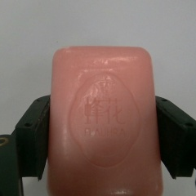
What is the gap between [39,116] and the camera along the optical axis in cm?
7.2

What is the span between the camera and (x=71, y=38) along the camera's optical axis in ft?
0.485

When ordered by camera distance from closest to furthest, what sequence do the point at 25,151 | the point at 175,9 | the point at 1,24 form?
1. the point at 25,151
2. the point at 1,24
3. the point at 175,9

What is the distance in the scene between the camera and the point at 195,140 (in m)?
0.070

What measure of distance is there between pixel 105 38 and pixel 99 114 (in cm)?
9.7

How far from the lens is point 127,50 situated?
0.270 ft

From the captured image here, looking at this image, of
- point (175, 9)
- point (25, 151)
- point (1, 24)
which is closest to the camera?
point (25, 151)

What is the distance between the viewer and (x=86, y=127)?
72 millimetres

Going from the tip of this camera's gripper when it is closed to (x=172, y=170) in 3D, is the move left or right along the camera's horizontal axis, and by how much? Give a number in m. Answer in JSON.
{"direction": "right", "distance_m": 0.032}

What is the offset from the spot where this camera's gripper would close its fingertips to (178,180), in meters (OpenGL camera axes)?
(0.053, -0.046, -0.005)

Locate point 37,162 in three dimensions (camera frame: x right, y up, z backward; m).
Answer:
(-0.024, -0.026, -0.068)

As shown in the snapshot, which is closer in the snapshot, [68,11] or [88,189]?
[88,189]

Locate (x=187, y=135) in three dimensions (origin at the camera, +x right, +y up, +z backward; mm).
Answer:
(33, -14, -69)

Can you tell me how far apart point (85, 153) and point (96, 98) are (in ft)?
0.074

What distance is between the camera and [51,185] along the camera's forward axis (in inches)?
2.84

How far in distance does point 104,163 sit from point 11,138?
3.7 centimetres

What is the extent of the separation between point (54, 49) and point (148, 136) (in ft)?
0.344

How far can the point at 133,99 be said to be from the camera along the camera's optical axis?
77mm

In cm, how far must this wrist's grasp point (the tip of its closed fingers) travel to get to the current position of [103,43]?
6.4

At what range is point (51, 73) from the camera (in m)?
0.138

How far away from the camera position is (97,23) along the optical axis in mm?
154

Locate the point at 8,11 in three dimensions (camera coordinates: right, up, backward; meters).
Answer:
(-0.079, 0.076, -0.148)

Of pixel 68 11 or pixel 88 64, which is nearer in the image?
pixel 88 64

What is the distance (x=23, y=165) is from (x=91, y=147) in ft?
0.091

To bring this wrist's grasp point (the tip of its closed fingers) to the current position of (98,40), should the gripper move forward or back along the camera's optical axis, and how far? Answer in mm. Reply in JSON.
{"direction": "forward", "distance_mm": 36}

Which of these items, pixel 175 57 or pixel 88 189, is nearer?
pixel 88 189

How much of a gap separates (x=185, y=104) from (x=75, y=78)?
0.336 ft
